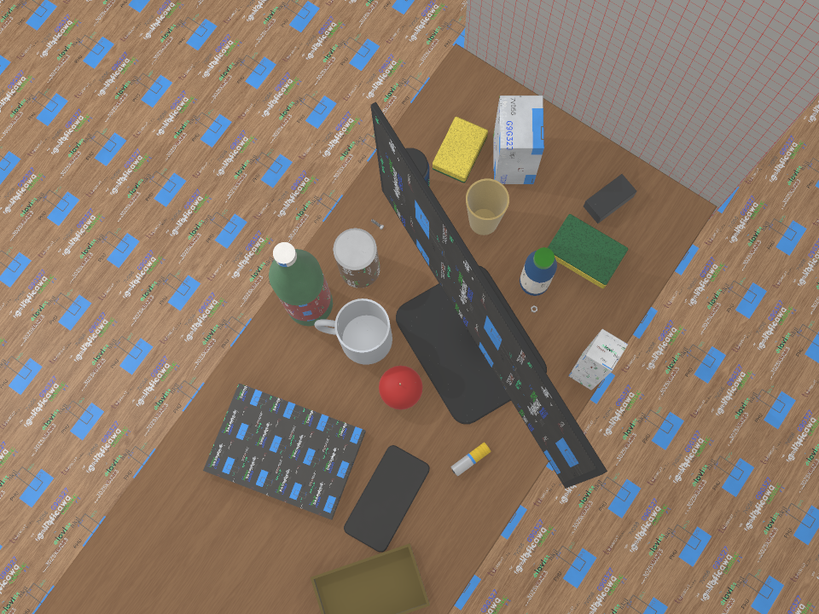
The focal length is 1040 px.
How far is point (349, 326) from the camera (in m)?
1.67
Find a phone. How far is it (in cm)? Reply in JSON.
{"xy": [386, 498], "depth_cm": 160.1}
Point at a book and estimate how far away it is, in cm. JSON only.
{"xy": [285, 451], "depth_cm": 160.7}
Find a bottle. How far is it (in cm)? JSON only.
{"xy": [299, 285], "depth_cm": 146.5}
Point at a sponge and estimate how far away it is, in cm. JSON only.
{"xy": [460, 149], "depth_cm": 170.3}
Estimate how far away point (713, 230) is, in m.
2.60
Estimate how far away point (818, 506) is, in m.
2.45
